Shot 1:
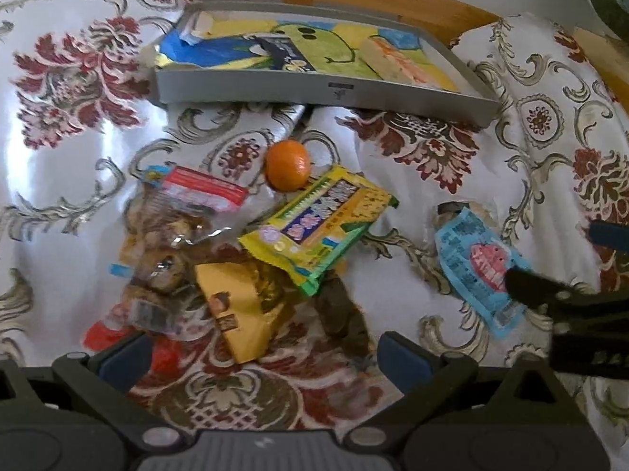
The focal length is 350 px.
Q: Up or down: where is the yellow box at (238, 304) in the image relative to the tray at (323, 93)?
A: down
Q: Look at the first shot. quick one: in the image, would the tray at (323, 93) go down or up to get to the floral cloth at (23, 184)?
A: down
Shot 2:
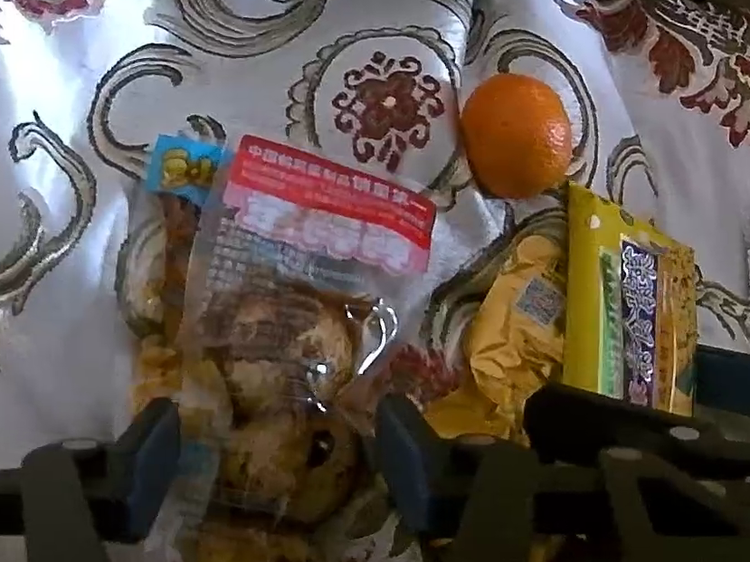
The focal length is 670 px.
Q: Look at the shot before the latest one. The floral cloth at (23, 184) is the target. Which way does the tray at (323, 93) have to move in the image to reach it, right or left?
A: left
